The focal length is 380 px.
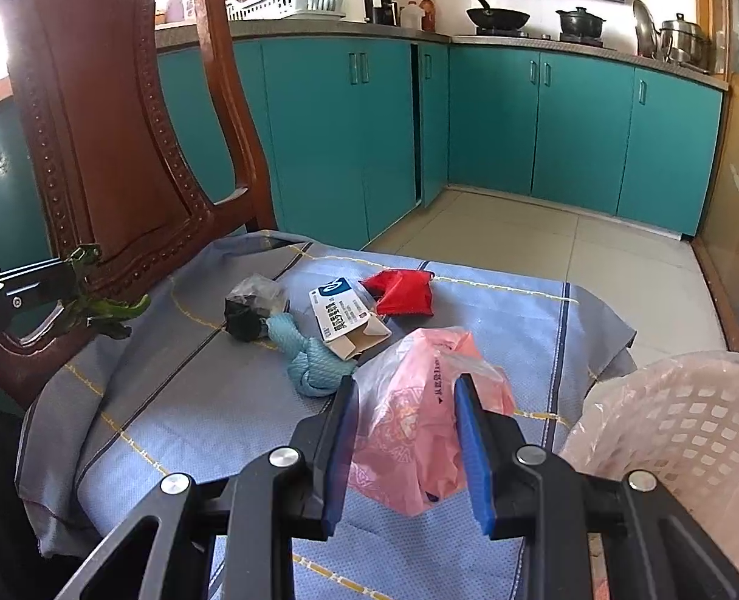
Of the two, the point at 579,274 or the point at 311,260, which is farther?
the point at 579,274

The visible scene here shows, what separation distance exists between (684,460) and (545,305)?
0.208 metres

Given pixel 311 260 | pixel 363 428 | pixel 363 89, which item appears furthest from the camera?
pixel 363 89

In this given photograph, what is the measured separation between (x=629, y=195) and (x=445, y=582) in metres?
1.716

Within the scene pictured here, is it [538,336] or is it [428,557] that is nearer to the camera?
[428,557]

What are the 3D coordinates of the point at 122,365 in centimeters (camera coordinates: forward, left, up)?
(33.1, 26.5, -7.0)

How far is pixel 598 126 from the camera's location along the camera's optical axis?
124.1 cm

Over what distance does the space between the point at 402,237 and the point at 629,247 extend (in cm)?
95.2

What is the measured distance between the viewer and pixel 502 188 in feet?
5.426

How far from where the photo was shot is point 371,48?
981mm

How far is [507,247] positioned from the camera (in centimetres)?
132.2

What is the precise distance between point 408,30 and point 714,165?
54.67 inches

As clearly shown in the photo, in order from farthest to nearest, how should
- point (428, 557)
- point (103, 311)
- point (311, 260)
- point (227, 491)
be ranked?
point (311, 260) → point (103, 311) → point (428, 557) → point (227, 491)

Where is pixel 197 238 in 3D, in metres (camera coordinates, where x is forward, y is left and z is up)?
(0.391, 0.198, 0.068)

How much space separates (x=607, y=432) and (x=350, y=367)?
18.1cm

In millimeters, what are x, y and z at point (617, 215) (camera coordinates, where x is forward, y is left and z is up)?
(1402, -1119, 385)

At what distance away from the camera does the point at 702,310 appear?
2.967 feet

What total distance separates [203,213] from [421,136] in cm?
119.0

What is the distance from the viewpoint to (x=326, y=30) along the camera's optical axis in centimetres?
78.5

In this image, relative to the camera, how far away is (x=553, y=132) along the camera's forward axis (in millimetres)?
1372

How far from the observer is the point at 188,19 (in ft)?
3.074

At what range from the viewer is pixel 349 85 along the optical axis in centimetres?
95.9

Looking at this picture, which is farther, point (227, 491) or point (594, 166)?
point (594, 166)
